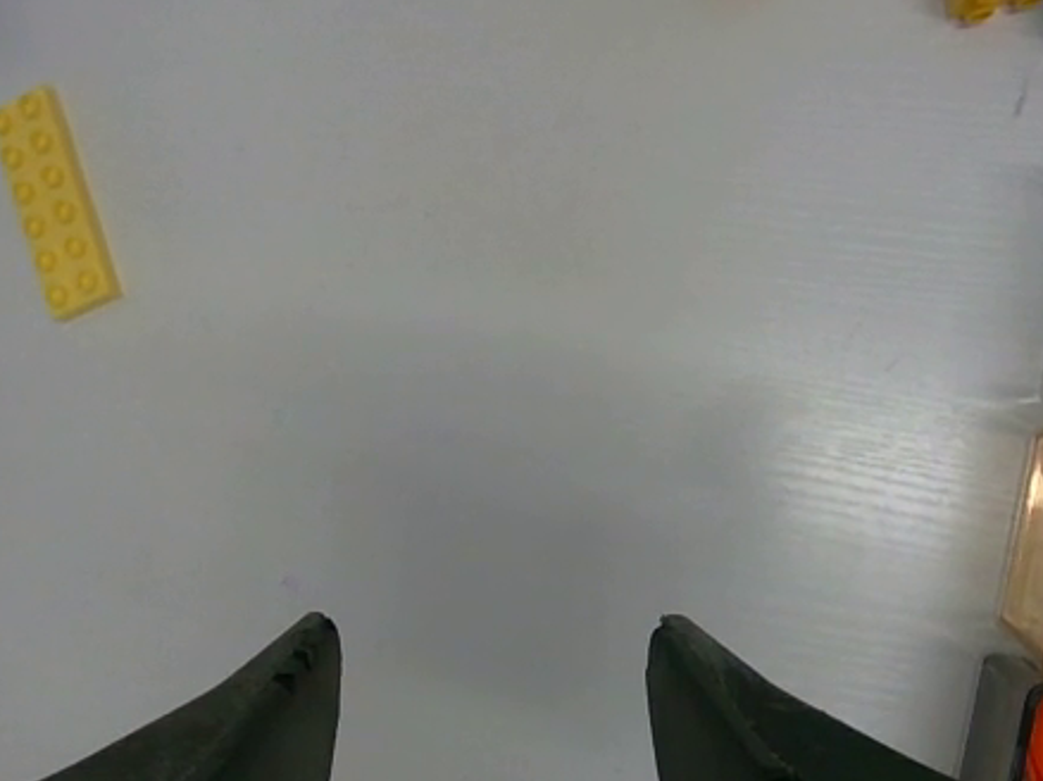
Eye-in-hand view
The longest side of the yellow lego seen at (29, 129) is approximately 9.6 cm.
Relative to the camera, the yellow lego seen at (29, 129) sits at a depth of 40.0 cm.
